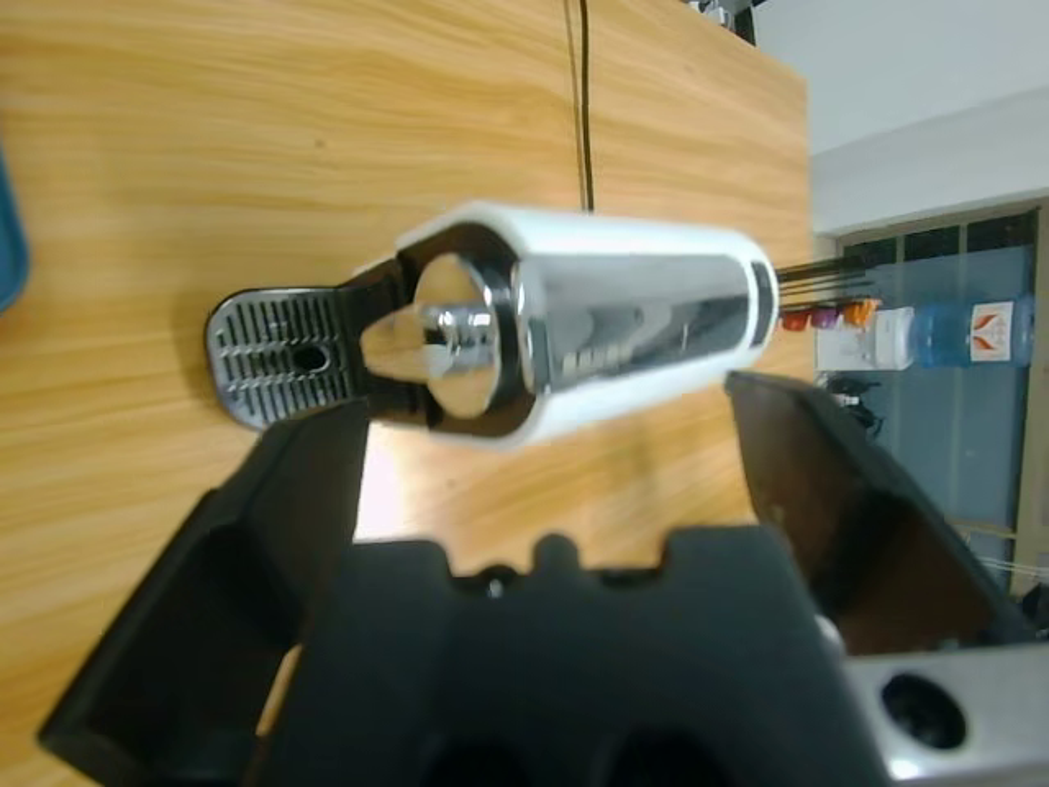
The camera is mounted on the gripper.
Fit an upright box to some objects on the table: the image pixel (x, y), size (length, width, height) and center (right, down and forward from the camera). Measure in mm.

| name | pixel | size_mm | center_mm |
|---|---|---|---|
| white coffee machine | [502, 325] | [239, 93, 222] | [-24, -34, 285] |

